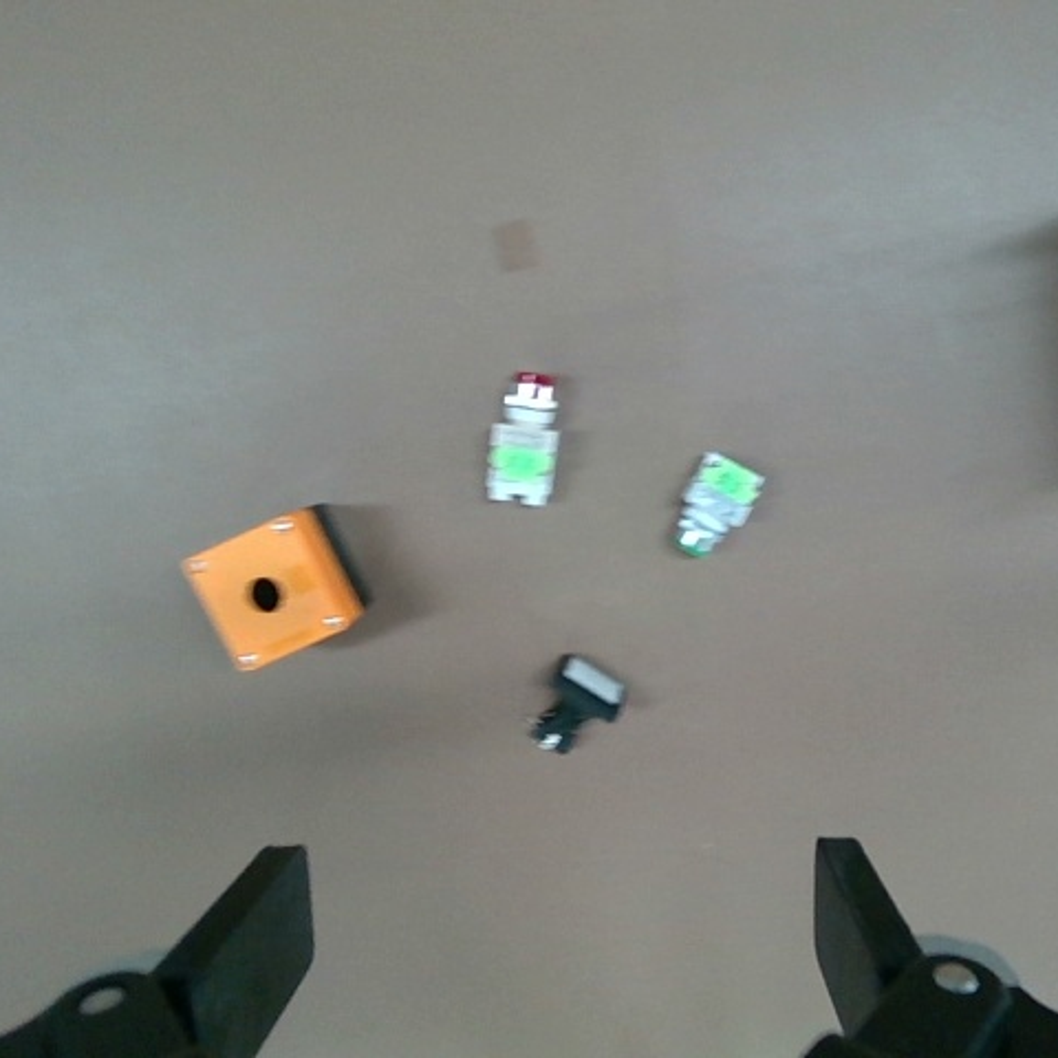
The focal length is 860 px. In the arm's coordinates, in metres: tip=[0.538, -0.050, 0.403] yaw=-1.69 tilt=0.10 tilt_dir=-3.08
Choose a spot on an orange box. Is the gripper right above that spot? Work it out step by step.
Orange box: at (274, 589)
Spot straight below the gripper: (594, 516)
Error right in the picture: about -0.195 m
Error up in the picture: about -0.031 m
Picture right, in the arm's axes = (cos(yaw), sin(yaw)) = (cos(-1.69), sin(-1.69)) = (-0.119, -0.993)
Picture up, in the arm's axes = (-sin(yaw), cos(yaw)) = (0.993, -0.119)
Move = error right * picture right + error up * picture up = -0.195 * (-0.119, -0.993) + (-0.031) * (0.993, -0.119) = (-0.008, 0.197) m
Goal = tip + move = (0.538, -0.050) + (-0.008, 0.197) = (0.530, 0.147) m
Length of the move = sqrt((-0.008)^2 + 0.197^2) = 0.197 m
Lined up (within 0.02 m)? 0.197 >= 0.02, so no
